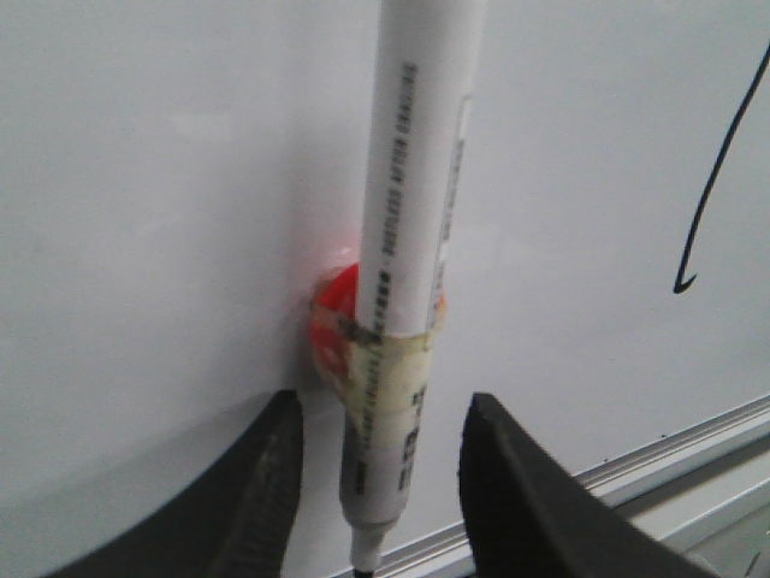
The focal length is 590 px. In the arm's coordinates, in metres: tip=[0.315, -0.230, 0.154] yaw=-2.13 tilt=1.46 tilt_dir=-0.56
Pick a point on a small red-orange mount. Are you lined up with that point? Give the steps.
Small red-orange mount: pixel (331, 316)
Going straight down, the gripper lands at: (372, 539)
Error right in the image ~ -0.011 m
Error up in the image ~ 0.003 m
Image right, in the arm's axes = (cos(yaw), sin(yaw)) = (cos(-2.13), sin(-2.13)) = (-0.531, -0.848)
Image up, in the arm's axes = (-sin(yaw), cos(yaw)) = (0.848, -0.531)
Move = error right * image right + error up * image up = -0.011 * (-0.531, -0.848) + 0.003 * (0.848, -0.531) = (0.008, 0.008) m
Target = tip + move = (0.315, -0.230) + (0.008, 0.008) = (0.323, -0.222) m
Length of the move = sqrt(0.008**2 + 0.008**2) = 0.011 m
Lined up (within 0.02 m)? 0.011 < 0.02, so yes
